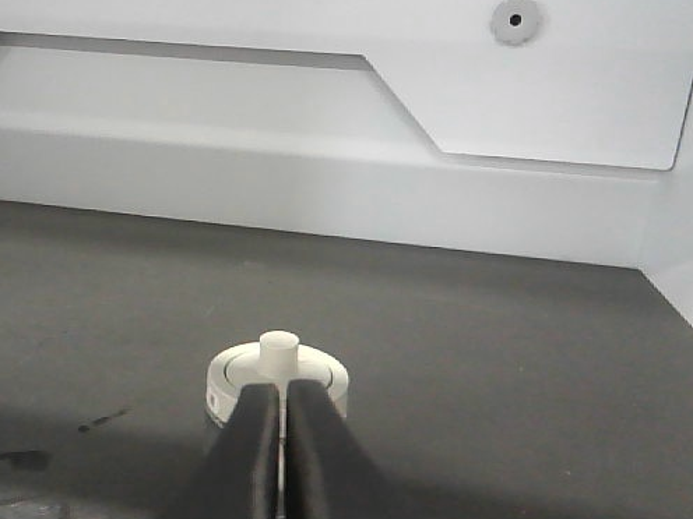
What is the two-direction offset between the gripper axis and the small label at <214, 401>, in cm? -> 3 cm to the left / 14 cm down
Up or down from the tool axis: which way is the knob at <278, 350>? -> down
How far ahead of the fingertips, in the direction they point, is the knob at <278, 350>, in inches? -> around 9 in
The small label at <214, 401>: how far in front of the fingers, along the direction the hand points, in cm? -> around 23 cm
